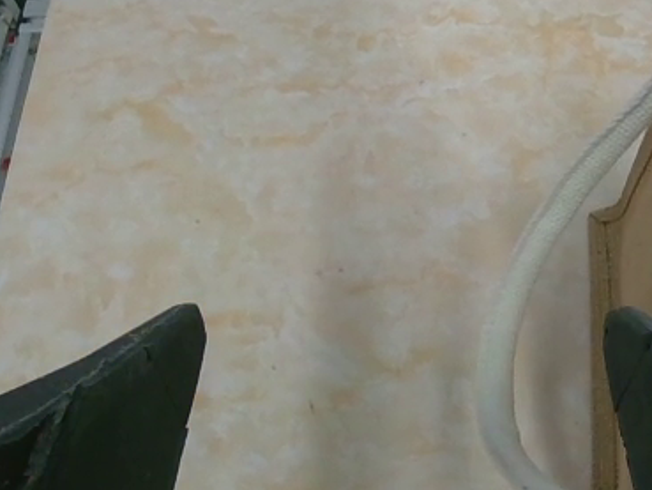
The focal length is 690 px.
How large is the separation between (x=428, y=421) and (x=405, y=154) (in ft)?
0.639

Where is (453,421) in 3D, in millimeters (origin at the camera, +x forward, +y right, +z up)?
(401, 75, -104)

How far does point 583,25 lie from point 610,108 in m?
0.090

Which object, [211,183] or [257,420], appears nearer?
[257,420]

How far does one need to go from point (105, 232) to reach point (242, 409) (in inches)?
6.28

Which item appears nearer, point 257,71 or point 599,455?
point 599,455

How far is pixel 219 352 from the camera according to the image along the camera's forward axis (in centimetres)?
43.3

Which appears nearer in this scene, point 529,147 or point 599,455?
point 599,455

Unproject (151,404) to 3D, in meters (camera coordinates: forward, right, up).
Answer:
(0.124, -0.030, -0.028)

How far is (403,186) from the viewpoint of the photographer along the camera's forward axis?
0.485m

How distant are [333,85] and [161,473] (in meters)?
0.440

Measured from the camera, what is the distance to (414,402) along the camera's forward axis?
409 millimetres

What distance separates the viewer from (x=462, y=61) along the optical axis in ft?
1.776

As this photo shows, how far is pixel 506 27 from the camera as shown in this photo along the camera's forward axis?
0.557 m

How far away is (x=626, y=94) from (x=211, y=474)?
403mm

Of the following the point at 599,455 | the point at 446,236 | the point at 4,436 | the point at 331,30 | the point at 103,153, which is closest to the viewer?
the point at 4,436

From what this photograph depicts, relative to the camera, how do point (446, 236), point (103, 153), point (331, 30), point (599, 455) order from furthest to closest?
point (331, 30)
point (103, 153)
point (446, 236)
point (599, 455)

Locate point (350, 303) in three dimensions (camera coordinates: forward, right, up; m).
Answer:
(0.443, 0.016, -0.037)

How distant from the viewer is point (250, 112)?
527 mm

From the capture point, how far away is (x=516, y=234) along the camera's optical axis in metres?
0.460

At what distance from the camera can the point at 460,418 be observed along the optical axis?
40.2 cm

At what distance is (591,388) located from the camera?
0.404 metres

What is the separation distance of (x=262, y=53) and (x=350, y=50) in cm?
7.0
